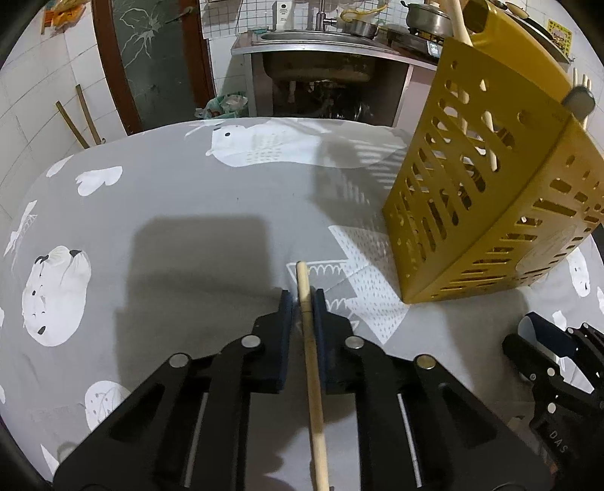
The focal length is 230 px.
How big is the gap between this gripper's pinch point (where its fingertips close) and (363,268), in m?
0.04

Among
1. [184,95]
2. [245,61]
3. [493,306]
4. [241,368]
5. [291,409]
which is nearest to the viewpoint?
[241,368]

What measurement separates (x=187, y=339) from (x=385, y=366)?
0.10m

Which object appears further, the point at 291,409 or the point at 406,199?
the point at 406,199

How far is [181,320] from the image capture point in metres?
0.11

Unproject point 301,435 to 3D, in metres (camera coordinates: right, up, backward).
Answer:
(0.000, -0.095, -0.085)

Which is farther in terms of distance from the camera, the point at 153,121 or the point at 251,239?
the point at 153,121

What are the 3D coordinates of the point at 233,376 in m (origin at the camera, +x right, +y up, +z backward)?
(-0.021, -0.041, -0.060)

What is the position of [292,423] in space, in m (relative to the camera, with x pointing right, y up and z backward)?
(-0.004, -0.089, -0.089)

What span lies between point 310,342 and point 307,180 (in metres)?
0.11

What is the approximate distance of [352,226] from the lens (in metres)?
0.15

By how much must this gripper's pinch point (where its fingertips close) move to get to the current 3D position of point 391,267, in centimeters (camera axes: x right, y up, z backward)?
(5.6, 1.9, -0.6)

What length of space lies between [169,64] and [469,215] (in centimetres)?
145.7

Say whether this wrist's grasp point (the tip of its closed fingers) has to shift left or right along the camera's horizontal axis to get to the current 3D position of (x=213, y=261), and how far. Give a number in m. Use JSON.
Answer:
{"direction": "left", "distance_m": 0.053}

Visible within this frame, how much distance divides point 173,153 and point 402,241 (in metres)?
0.21

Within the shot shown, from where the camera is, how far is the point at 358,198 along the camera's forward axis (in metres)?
0.16

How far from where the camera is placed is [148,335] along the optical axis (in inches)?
4.15

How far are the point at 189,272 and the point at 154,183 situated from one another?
0.10 metres

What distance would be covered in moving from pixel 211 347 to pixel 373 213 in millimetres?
133

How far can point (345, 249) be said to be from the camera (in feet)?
0.46

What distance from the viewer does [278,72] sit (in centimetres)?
67.9

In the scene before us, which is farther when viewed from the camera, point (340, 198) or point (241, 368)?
point (340, 198)

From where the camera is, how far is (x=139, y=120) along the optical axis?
1.07 metres

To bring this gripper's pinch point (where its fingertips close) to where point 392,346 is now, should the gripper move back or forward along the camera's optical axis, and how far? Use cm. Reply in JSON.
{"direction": "back", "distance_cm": 2.0}

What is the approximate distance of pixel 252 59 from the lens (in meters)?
0.54

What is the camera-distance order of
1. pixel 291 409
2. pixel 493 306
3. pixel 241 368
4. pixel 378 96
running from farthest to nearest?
pixel 378 96, pixel 493 306, pixel 291 409, pixel 241 368

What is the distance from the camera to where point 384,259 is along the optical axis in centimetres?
13.9
